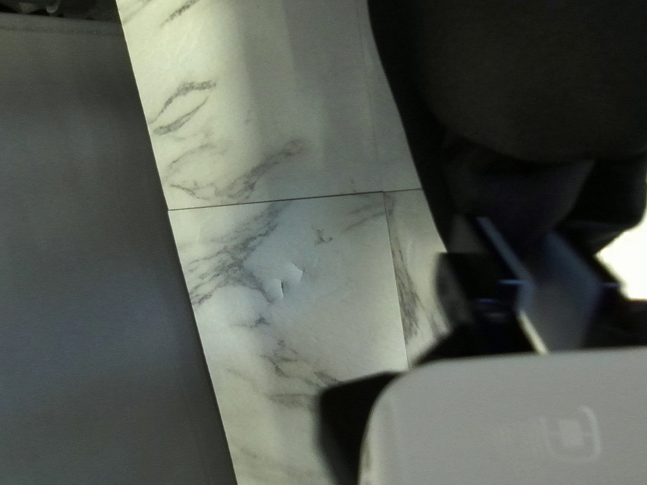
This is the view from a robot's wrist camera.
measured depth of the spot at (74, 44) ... 284 millimeters
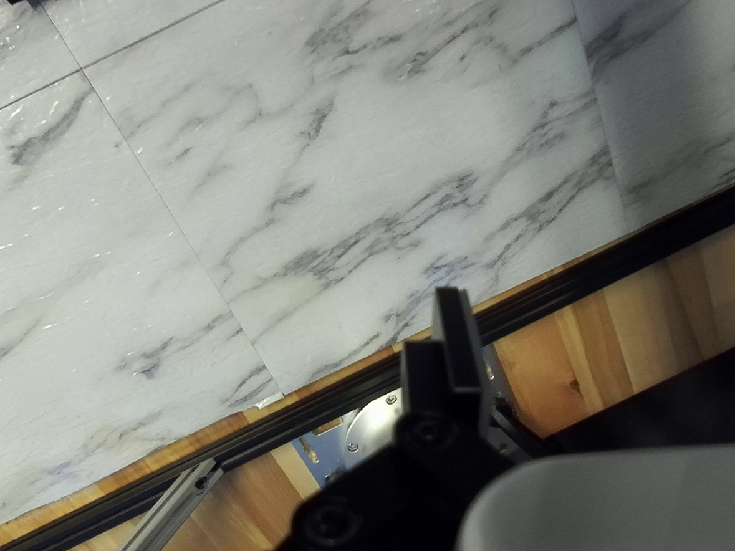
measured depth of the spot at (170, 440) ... 528 millimeters
